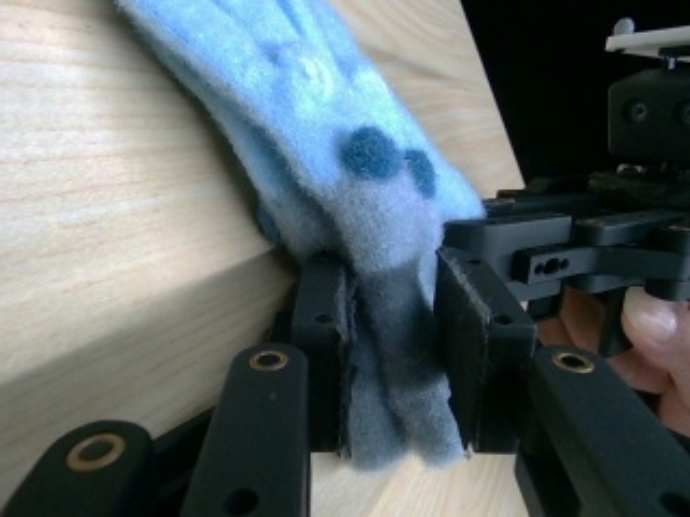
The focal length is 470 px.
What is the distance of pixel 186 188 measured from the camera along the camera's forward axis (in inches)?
3.60

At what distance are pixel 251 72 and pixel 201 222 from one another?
0.030 meters

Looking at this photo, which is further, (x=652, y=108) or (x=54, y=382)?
(x=652, y=108)

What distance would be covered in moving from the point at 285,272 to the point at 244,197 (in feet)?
0.064

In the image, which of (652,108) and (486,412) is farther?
(652,108)

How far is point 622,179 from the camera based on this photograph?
18.4cm

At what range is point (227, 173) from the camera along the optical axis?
0.102 meters

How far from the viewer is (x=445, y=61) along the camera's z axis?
290 millimetres

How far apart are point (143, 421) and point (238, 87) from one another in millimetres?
55

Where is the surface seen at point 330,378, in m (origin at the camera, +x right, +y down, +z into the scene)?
(-0.002, 0.018, 0.069)

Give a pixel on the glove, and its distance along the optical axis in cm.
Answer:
[326, 138], 8.2 cm

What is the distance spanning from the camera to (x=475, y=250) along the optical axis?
4.92 inches

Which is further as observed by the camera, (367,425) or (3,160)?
(367,425)

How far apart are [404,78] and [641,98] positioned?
0.322 feet

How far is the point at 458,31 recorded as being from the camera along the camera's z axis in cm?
35.1

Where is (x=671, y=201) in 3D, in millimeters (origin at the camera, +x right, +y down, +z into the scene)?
(116, -20, 163)

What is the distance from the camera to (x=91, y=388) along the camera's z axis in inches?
2.63

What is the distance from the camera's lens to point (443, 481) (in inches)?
5.58
